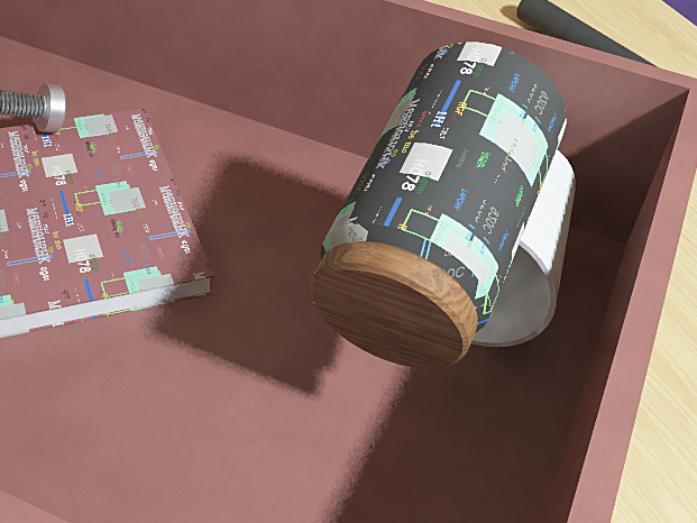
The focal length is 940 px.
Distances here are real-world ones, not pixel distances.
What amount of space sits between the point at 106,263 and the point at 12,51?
0.851 ft

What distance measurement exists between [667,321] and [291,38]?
0.292m

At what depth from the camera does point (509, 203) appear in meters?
0.400

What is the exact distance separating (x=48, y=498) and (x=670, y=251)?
0.993 feet

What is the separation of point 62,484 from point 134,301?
116mm

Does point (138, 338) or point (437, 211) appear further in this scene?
point (138, 338)

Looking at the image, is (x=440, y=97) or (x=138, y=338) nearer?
(x=440, y=97)

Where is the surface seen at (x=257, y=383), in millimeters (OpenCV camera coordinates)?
(-48, 64, 491)

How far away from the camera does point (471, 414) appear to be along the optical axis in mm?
490

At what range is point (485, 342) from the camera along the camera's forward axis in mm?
521

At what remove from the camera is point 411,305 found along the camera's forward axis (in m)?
0.377

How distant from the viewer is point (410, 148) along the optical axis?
0.402m

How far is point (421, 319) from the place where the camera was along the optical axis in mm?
383

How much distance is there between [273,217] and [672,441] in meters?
0.266

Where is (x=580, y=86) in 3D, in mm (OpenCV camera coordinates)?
(135, -101, 548)

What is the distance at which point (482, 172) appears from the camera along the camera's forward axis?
0.395 meters

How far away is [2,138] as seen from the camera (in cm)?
59.5

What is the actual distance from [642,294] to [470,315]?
0.250ft

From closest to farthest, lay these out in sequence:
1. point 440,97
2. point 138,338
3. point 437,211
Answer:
point 437,211
point 440,97
point 138,338

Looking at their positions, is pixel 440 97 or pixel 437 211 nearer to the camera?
pixel 437 211

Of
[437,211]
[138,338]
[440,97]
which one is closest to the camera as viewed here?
[437,211]

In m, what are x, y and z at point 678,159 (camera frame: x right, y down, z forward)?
(0.165, -0.051, 0.471)

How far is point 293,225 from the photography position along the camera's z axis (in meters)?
0.585
